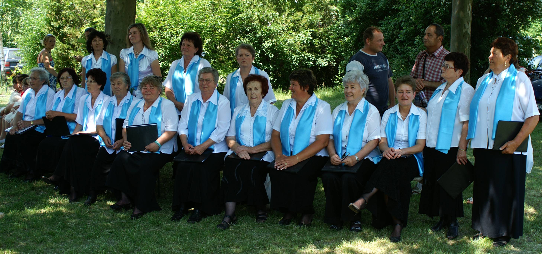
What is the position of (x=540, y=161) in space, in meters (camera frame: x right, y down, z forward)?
(4.12, 0.53, 6.59)

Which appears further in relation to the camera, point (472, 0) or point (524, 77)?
point (472, 0)

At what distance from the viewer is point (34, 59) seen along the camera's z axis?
18.8 metres

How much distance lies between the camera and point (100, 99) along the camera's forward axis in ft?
18.2

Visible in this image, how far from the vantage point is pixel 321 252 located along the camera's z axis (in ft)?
12.3

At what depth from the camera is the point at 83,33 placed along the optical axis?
18.9 metres

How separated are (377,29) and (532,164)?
2217 mm

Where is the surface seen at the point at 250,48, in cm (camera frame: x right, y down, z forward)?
(-25, -96, 531)

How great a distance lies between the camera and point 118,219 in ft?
15.3

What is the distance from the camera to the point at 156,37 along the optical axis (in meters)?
15.9

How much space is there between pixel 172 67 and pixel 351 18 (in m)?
11.6

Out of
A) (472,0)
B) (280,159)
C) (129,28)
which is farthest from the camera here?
(472,0)

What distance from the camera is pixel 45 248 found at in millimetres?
3900

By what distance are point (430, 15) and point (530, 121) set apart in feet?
31.6

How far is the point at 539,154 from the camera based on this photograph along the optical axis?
6.98 metres

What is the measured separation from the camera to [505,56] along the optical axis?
3.67 meters

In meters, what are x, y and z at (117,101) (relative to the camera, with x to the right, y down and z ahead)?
(-1.95, -0.32, 5.48)

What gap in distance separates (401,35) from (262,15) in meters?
6.27

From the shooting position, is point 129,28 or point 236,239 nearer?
point 236,239

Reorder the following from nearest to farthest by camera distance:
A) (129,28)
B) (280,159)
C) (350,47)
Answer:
(280,159)
(129,28)
(350,47)

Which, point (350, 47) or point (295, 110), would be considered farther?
point (350, 47)

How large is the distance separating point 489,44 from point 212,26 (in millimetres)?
9765

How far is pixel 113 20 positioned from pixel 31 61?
1469cm
